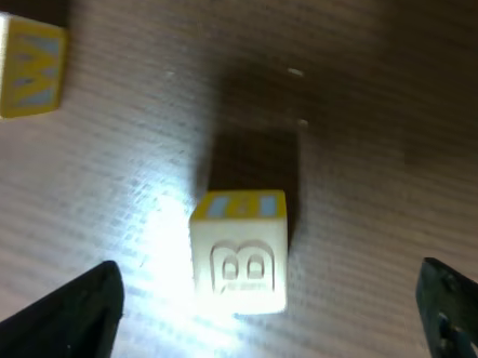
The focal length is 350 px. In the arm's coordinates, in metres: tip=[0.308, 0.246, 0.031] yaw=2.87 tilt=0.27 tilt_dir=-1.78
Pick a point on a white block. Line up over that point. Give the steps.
White block: pixel (238, 224)
Where the gripper would land: (263, 272)
Gap right in the picture ≈ -0.007 m
Gap up in the picture ≈ 0.016 m
Picture right, in the arm's axes = (cos(yaw), sin(yaw)) = (cos(2.87), sin(2.87)) = (-0.963, 0.268)
Picture up, in the arm's axes = (-sin(yaw), cos(yaw)) = (-0.268, -0.963)
Move = gap right × picture right + gap up × picture up = -0.007 × (-0.963, 0.268) + 0.016 × (-0.268, -0.963) = (0.002, -0.017) m
New position = tip + move = (0.308, 0.246) + (0.002, -0.017) = (0.310, 0.229) m
Length of the move = √(0.002² + (-0.017)²) = 0.017 m
Already lined up (within 0.02 m)? 0.017 < 0.02, so yes
